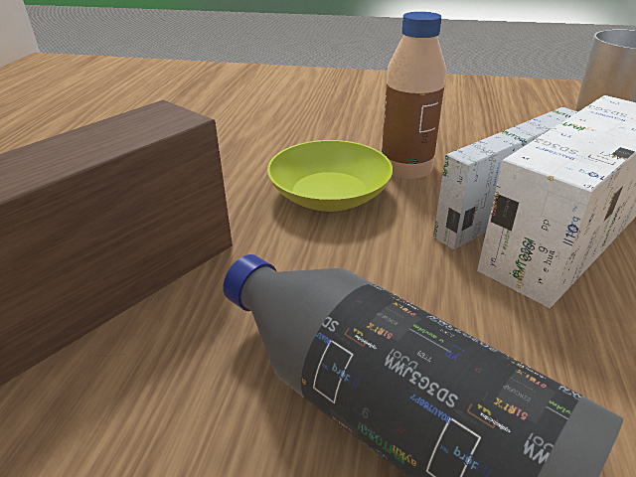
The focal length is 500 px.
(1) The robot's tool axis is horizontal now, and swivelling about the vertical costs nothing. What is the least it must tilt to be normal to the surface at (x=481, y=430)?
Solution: roughly 53°
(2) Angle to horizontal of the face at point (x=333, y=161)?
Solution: roughly 43°
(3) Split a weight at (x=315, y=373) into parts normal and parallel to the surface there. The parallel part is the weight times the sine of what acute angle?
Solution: roughly 69°
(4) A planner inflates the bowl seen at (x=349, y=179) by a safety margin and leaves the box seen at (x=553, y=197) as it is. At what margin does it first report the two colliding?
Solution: roughly 0.09 m
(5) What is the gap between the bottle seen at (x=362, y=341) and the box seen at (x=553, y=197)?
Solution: roughly 0.10 m
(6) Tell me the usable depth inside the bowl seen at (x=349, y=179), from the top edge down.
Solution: roughly 0.02 m
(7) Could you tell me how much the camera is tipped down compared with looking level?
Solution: roughly 36°
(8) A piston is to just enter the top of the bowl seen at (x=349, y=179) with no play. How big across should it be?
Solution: roughly 0.10 m
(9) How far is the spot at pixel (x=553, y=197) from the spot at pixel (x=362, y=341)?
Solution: roughly 0.15 m
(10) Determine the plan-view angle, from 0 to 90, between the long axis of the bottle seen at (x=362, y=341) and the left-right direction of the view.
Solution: roughly 42°
